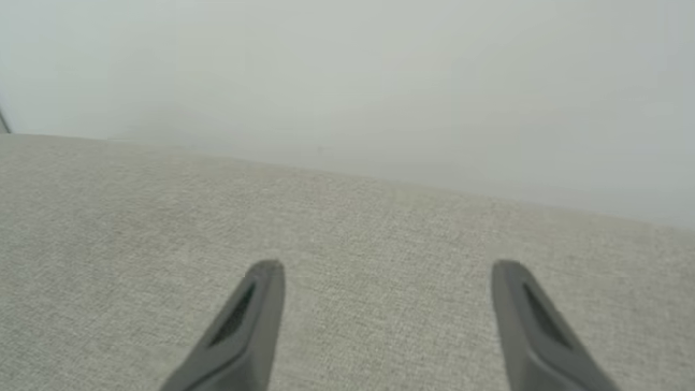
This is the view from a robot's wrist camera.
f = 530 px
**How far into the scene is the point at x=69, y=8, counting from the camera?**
660 millimetres from the camera.

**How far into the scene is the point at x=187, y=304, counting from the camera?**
260 millimetres from the camera.

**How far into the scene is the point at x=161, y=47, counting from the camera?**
622 millimetres from the camera.

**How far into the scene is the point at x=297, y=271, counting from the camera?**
276 millimetres from the camera.

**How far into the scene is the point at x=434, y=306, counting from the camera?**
243 millimetres from the camera.

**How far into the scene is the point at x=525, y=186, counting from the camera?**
490 millimetres from the camera.

